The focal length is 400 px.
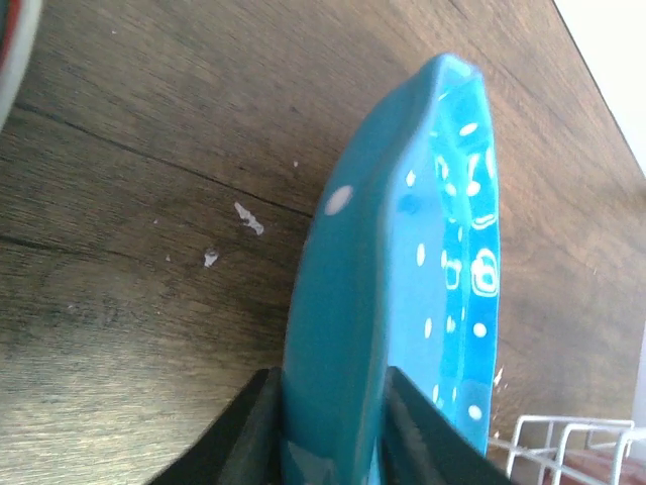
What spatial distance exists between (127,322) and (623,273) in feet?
1.929

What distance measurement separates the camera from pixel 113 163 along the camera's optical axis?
110mm

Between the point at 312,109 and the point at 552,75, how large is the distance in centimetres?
25.6

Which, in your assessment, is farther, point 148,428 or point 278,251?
point 278,251

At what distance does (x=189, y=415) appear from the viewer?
0.429ft

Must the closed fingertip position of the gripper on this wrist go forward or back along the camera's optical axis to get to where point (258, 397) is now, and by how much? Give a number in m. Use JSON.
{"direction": "back", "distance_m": 0.019}

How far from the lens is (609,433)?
51.4cm

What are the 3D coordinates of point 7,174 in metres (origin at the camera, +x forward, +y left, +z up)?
(0.095, 0.078, 0.017)

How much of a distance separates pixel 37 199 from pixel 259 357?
0.087 metres

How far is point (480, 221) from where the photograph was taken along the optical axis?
193 millimetres

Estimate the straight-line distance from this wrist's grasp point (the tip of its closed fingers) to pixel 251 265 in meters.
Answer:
0.062

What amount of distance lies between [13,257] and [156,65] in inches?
2.58

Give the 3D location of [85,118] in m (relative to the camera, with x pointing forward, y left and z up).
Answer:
(0.105, 0.065, 0.034)

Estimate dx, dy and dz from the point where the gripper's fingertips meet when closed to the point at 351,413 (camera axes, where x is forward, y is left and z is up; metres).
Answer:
(-0.028, -0.004, 0.006)

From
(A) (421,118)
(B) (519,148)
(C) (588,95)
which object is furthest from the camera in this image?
(C) (588,95)

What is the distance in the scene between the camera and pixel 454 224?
0.608 ft

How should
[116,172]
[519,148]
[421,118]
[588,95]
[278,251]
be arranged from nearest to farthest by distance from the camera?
1. [421,118]
2. [116,172]
3. [278,251]
4. [519,148]
5. [588,95]

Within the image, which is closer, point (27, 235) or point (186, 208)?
point (27, 235)

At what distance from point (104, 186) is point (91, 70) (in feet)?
0.102

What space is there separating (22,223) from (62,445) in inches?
2.39

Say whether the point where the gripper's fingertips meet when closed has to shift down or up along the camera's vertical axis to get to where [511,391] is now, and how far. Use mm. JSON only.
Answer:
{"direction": "down", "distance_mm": 77}

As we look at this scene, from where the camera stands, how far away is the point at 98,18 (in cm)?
10.5

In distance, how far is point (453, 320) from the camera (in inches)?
7.60

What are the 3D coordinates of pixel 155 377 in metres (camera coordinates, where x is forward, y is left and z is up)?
(0.123, 0.054, -0.041)

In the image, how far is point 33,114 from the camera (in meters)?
0.098

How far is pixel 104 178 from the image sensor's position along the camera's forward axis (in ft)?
0.358

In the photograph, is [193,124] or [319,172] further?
[319,172]
